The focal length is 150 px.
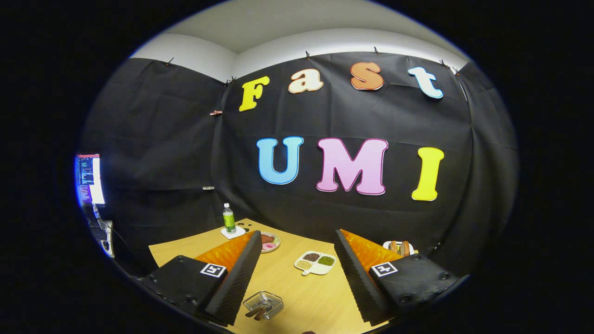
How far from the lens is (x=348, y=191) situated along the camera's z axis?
741 mm

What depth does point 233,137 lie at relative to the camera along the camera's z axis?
1071 millimetres

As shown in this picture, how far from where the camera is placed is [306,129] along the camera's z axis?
2.648 feet

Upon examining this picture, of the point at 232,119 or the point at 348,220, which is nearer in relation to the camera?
the point at 348,220

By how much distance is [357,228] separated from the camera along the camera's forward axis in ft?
2.396

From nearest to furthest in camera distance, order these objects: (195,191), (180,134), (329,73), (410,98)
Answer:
1. (410,98)
2. (329,73)
3. (180,134)
4. (195,191)

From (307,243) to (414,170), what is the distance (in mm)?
705

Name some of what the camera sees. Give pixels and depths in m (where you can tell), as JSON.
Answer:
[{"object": "small white tray", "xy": [387, 244]}, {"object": "worktop", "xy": [306, 297]}, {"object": "keyboard", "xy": [103, 231]}, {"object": "white coaster", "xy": [234, 232], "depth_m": 0.794}, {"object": "divided white dish", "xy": [315, 262], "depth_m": 0.541}, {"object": "lit monitor", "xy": [88, 178]}]

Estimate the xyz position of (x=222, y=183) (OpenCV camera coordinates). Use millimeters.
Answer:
(-647, 102, 1137)

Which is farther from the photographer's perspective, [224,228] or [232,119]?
[232,119]

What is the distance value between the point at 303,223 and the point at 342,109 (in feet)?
2.535

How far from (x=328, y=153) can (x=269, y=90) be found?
664 millimetres

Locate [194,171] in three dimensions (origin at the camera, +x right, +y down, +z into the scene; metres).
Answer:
(-0.837, -0.012, 0.990)

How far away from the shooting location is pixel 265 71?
905mm

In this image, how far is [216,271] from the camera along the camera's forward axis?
61 mm

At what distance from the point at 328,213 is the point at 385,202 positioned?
31.2 cm

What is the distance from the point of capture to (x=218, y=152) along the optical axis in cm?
112.0

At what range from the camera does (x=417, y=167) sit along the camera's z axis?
0.577 m
